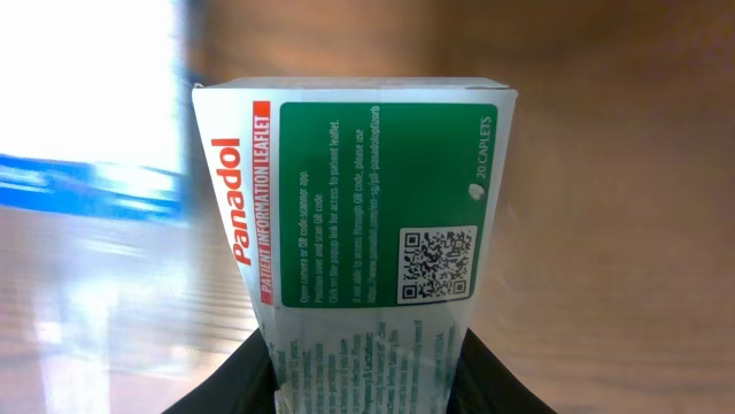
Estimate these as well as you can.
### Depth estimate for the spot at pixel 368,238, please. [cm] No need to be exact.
7 cm

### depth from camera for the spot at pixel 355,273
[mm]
70 mm

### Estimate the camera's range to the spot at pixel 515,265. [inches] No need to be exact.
8 in

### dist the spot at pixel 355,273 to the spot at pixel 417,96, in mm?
33 mm

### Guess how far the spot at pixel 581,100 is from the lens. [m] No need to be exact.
0.19 m

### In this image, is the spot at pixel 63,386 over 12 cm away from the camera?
yes

